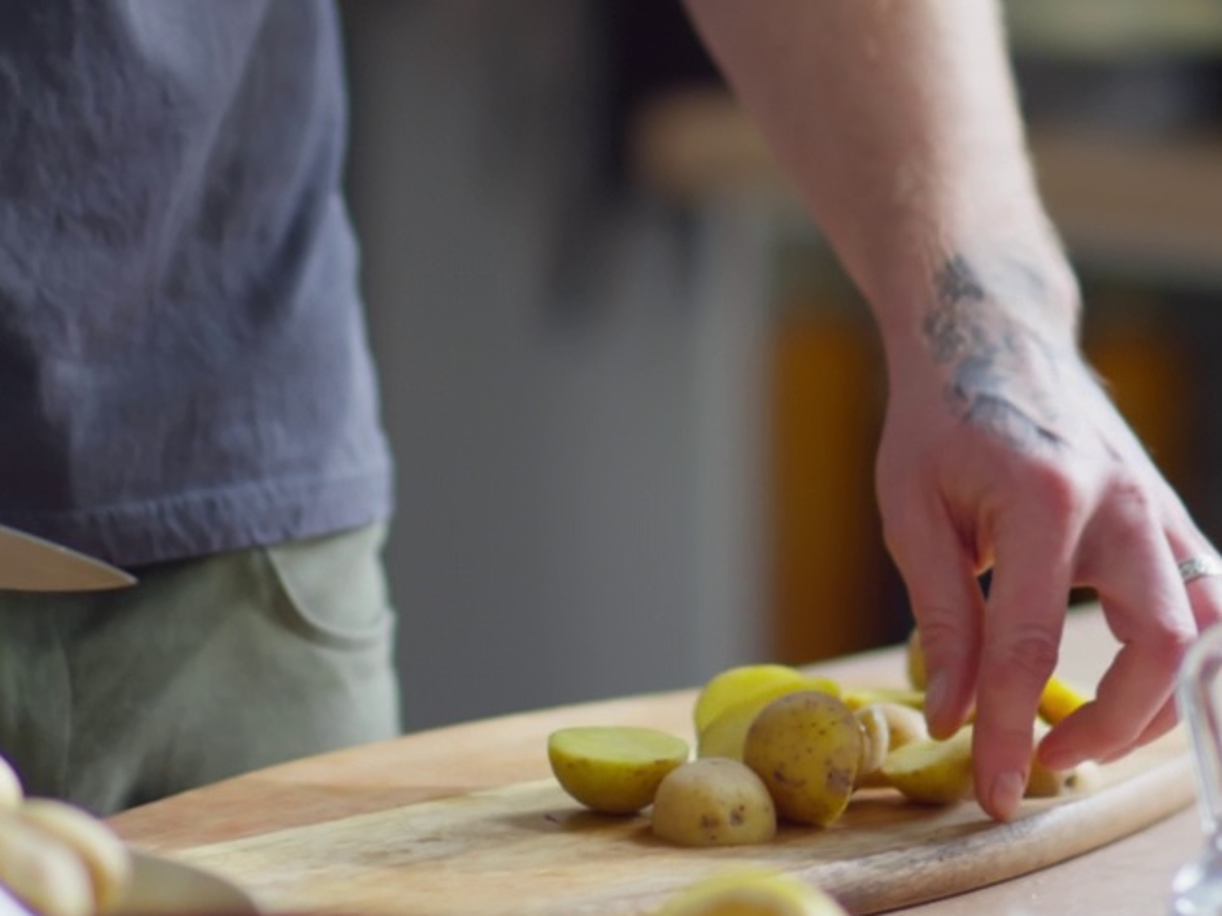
Weighing point (214,605) against the wooden serving board @ (621,857) for camera distance, the nearer is the wooden serving board @ (621,857).
The camera sees point (83,690) at a depth of 1.55 meters.
The estimated depth of point (125,106) from the camera is 1.54 meters.
The actual distance between point (83,690) and the wooden serving board @ (621,857) is close to 0.26 meters.
The distance from point (975,118) to point (125,106) is 0.31 meters.
The camera sees point (975,118) at a depth of 1.59 meters.
